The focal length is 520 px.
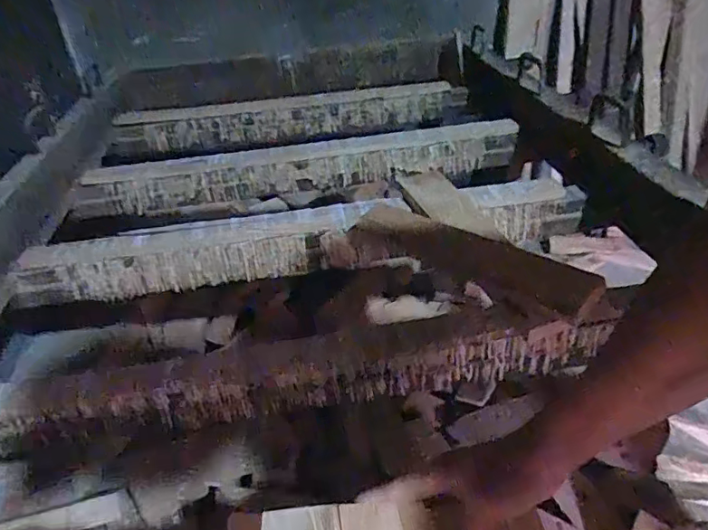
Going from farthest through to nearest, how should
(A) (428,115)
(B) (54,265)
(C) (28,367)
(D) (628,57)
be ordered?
(D) (628,57)
(A) (428,115)
(C) (28,367)
(B) (54,265)

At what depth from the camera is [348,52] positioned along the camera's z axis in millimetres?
1518

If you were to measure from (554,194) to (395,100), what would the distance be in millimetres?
602

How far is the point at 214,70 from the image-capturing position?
1413 millimetres

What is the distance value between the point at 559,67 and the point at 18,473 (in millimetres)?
1721

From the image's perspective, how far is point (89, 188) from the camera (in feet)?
3.48

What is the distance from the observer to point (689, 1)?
1637mm

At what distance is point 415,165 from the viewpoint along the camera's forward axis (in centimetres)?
115.0

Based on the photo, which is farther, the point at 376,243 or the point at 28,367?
the point at 28,367

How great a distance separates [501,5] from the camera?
1548 mm

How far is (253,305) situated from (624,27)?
56.24 inches

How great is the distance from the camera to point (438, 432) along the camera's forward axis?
1224 mm

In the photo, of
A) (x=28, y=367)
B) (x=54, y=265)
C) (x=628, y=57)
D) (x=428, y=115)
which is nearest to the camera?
(x=54, y=265)

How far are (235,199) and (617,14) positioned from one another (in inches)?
52.83

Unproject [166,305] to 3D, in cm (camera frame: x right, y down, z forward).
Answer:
(-43.2, 9.3, 120.4)

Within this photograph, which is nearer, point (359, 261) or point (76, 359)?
point (359, 261)

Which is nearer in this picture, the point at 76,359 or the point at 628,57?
the point at 76,359

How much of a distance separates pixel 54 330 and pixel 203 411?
65.3cm

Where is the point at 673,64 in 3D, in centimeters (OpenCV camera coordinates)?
(103.0, -64.7, 169.0)

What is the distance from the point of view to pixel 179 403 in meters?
0.63

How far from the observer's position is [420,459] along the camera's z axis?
121.2cm

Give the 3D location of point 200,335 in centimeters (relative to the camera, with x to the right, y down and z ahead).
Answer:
(-37.6, 17.2, 128.3)

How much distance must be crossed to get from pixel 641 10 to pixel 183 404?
1.78 m
